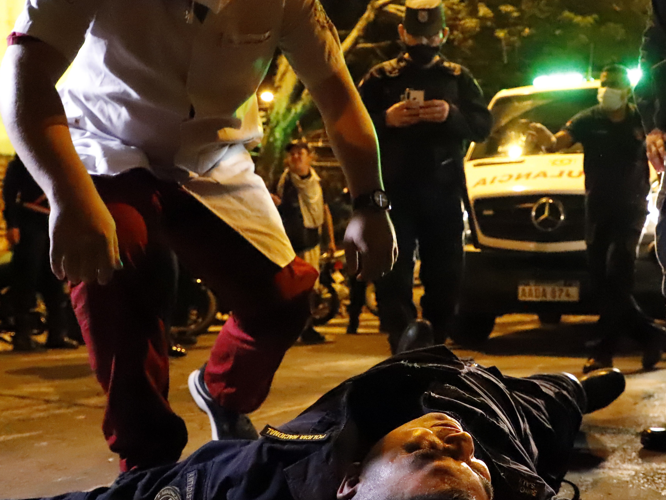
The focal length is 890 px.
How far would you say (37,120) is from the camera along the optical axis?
2184 mm

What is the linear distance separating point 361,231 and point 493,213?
14.8 feet

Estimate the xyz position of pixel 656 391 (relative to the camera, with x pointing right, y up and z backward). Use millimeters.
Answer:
(1731, -763, -4647)

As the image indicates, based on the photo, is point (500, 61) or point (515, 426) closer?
point (515, 426)

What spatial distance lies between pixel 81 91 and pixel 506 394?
1475 millimetres

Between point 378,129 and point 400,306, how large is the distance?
3.44 ft

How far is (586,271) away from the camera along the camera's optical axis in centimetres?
652

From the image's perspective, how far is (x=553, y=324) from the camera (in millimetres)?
9343

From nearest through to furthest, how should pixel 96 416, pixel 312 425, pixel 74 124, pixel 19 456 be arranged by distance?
pixel 312 425
pixel 74 124
pixel 19 456
pixel 96 416

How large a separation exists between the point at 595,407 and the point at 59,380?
140 inches

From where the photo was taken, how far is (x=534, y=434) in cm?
252

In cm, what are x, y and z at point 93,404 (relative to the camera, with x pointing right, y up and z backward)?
(-119, -77, -470)

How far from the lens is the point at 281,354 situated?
9.07 feet

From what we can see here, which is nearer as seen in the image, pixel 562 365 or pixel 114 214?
pixel 114 214

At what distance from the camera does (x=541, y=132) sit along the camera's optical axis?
7.62 meters

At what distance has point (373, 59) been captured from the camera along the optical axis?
1689cm

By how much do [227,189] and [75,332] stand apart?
5709mm

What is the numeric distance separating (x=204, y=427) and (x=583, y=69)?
13.7 meters

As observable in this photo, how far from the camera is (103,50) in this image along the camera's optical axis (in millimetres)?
2515

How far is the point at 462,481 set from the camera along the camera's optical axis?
164cm

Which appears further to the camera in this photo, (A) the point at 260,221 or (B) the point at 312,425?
(A) the point at 260,221

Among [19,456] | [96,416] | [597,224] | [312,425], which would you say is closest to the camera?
[312,425]

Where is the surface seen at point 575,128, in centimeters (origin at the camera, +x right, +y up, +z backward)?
(171, 85, -609)
